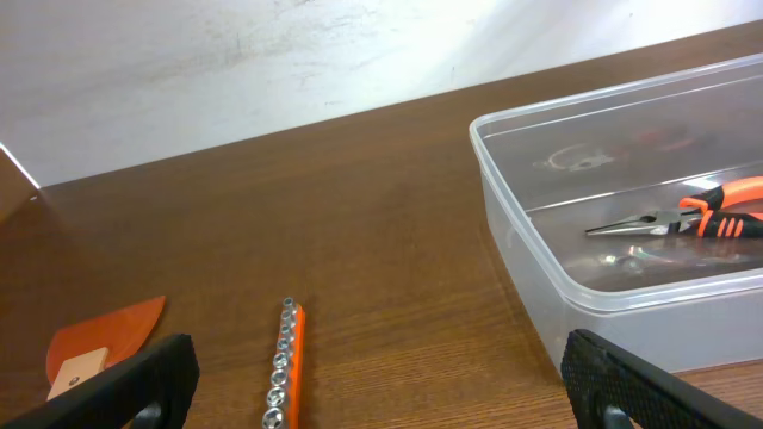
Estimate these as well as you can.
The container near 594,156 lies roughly 29.6 centimeters from the fingertips.
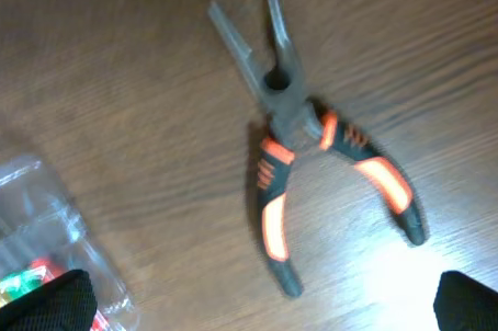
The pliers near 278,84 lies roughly 11.6 centimeters from the fingertips.
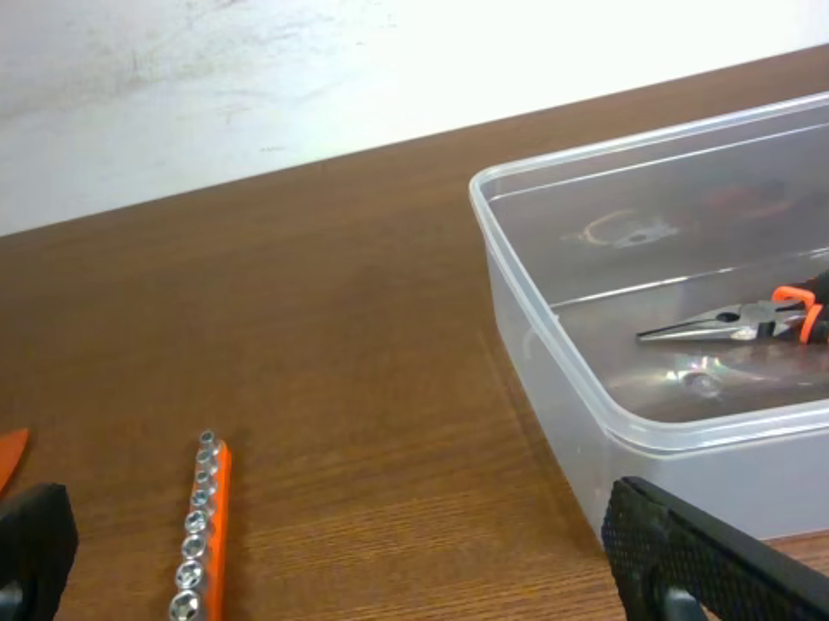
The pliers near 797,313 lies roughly 31.1 centimeters from the fingertips.
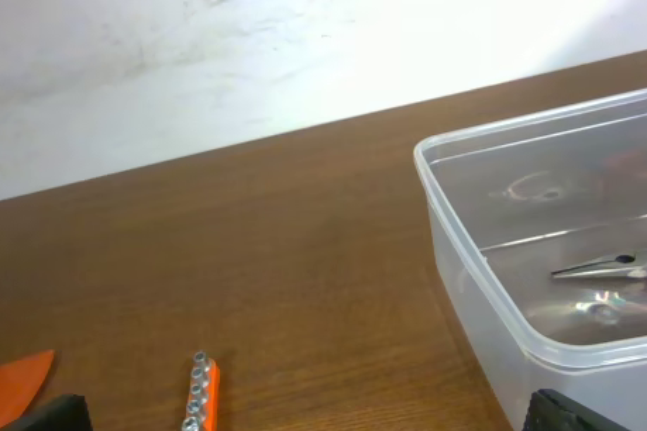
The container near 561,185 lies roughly 29.6 centimeters from the fingertips.
